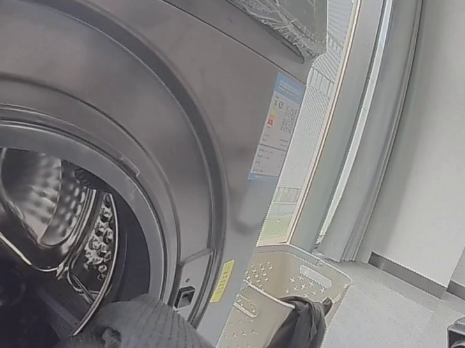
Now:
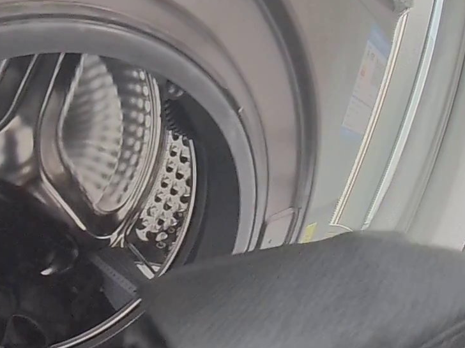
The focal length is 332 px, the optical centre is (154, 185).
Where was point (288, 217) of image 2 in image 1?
[205, 258]
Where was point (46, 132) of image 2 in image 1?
out of view
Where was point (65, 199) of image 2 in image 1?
[8, 237]
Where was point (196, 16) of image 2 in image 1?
[88, 101]
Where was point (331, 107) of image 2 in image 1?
[237, 158]
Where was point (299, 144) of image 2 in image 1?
[206, 194]
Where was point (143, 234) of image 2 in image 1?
[87, 265]
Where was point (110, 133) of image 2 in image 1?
[50, 180]
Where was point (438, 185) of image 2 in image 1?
[388, 196]
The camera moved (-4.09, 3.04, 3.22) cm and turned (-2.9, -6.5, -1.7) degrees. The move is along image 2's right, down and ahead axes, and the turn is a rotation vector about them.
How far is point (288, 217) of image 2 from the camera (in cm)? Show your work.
Same point in image 1: (205, 258)
Lens distortion: too large to triangulate
Estimated depth ≈ 30.5 cm
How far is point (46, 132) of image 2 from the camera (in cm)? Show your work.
Same point in image 1: out of view, so can't triangulate
Estimated depth ≈ 44.1 cm
